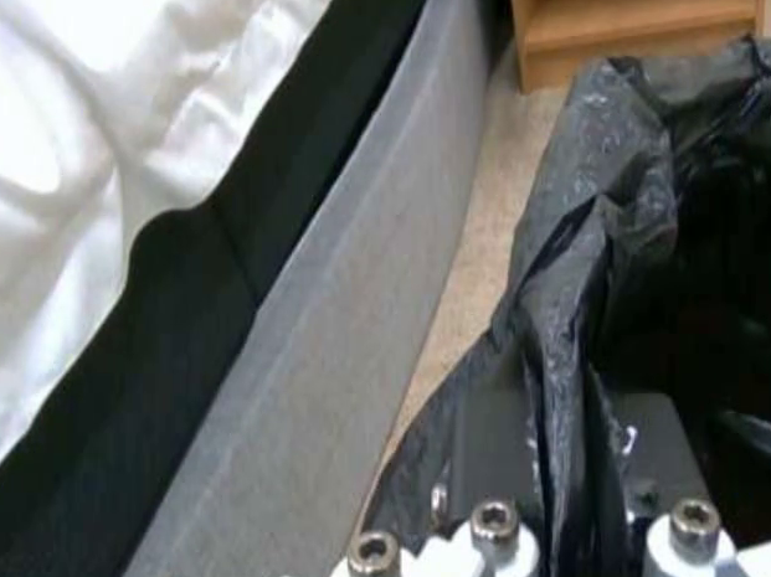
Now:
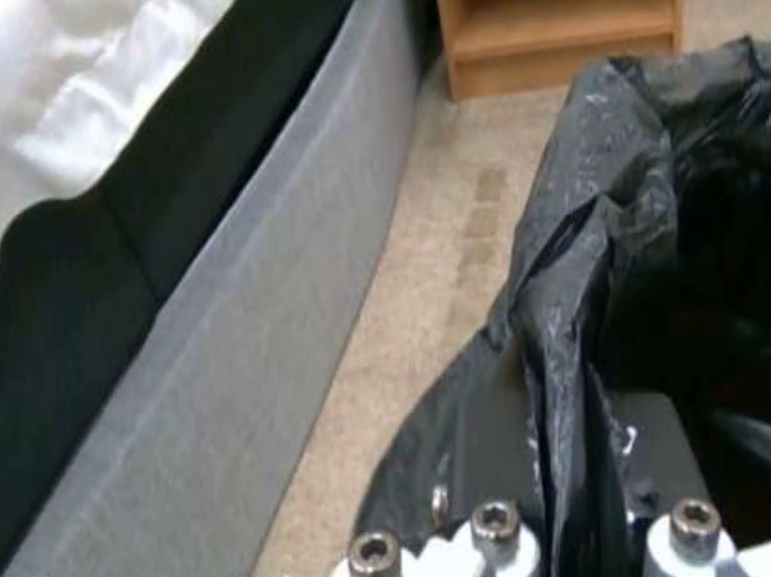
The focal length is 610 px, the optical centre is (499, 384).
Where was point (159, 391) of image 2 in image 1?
[262, 391]
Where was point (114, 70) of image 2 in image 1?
[228, 81]
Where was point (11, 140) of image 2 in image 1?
[142, 157]
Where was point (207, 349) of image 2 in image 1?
[303, 349]
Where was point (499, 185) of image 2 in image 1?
hidden
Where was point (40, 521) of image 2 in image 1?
[159, 516]
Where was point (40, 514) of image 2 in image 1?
[159, 509]
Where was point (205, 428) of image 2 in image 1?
[301, 426]
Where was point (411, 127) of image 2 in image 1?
[482, 120]
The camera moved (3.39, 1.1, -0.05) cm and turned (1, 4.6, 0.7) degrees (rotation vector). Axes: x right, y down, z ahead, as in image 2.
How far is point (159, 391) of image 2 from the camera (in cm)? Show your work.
Same point in image 1: (262, 391)
Lens distortion: small
Without the rotation = (262, 391) rotated by (-1, -4.6, -0.7) degrees = (204, 405)
Disparity in x = 204 - 159 = 45 px
Pixels from centre = 204 - 499 = -295 px
Depth = (focal length * move right - pixels from centre * move ahead) / disparity = (610 * 3.39 - (-295) * (-0.05)) / 45 = (2067.9 - 14.75) / 45 = 2053.15 / 45 = 45.6 cm
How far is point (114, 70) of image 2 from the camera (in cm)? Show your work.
Same point in image 1: (228, 81)
Lens distortion: small, but non-square pixels can throw off triangulation
Depth by eye: about 39.1 cm
